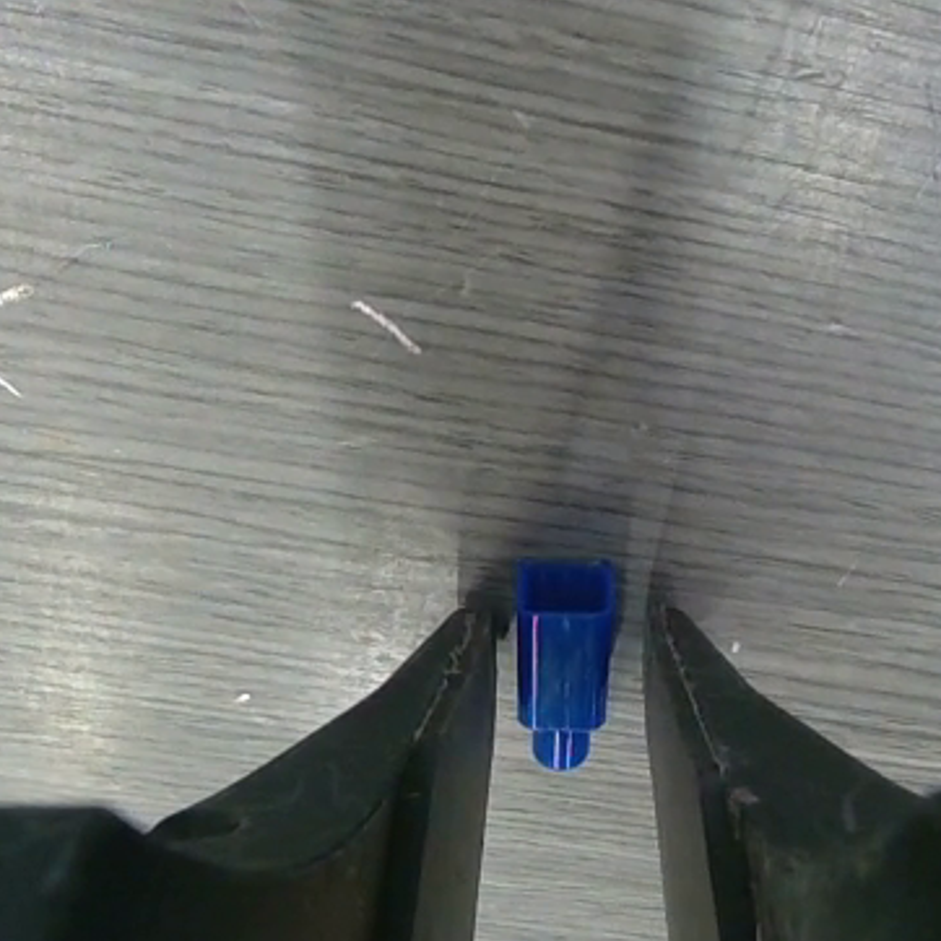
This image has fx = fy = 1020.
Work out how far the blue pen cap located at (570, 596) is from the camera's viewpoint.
around 14.2 cm
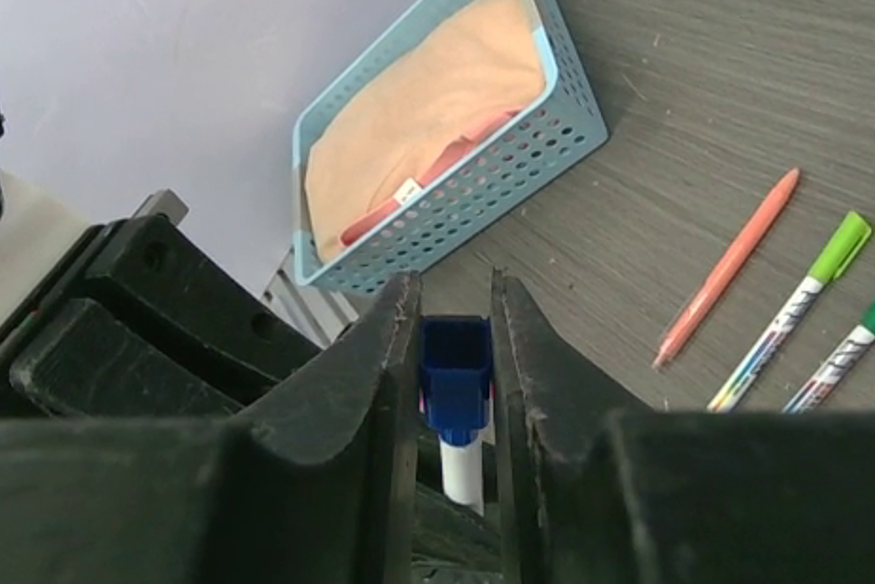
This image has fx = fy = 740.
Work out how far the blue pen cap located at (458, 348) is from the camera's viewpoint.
around 13.4 cm
